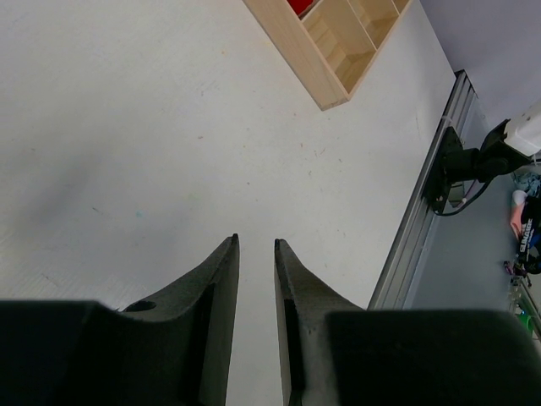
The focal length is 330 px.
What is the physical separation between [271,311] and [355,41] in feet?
1.31

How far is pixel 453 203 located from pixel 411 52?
1.063 ft

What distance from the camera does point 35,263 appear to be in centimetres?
25.6

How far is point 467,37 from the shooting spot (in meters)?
0.73

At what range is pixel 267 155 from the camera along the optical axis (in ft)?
1.34

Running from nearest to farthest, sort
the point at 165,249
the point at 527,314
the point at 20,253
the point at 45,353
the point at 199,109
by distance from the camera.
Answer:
the point at 45,353 → the point at 20,253 → the point at 165,249 → the point at 199,109 → the point at 527,314

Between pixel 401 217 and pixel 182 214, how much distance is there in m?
0.41

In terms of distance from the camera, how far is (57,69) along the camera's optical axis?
0.900 ft

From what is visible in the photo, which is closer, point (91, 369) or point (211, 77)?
point (91, 369)

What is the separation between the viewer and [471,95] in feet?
2.67

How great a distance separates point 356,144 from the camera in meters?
0.52

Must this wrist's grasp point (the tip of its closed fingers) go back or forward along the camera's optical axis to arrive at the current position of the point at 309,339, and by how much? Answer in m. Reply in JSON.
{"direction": "back", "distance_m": 0.105}

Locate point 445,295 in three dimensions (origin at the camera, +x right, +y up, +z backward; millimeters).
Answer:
(357, -183, -664)

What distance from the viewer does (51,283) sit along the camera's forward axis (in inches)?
10.29

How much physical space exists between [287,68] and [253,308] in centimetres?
31.0

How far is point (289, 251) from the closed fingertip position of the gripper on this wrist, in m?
0.03

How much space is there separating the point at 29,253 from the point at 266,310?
0.24 meters

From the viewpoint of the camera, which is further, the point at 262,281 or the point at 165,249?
the point at 262,281

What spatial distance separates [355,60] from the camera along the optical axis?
0.50 m

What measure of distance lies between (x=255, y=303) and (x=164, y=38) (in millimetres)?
301

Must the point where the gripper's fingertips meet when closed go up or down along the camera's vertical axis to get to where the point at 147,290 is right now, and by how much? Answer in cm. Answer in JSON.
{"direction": "down", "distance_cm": 6.2}

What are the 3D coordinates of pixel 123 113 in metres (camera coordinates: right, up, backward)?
(-0.135, 0.085, -0.305)

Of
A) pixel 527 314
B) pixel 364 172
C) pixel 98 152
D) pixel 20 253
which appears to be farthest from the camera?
pixel 527 314

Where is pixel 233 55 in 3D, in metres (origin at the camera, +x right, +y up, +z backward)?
(-0.042, 0.176, -0.387)

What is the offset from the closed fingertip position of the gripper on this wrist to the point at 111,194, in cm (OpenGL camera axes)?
(-13.5, 2.8, -14.4)

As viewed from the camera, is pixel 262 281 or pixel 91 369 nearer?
pixel 91 369

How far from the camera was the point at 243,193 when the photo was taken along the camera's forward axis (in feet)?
1.25
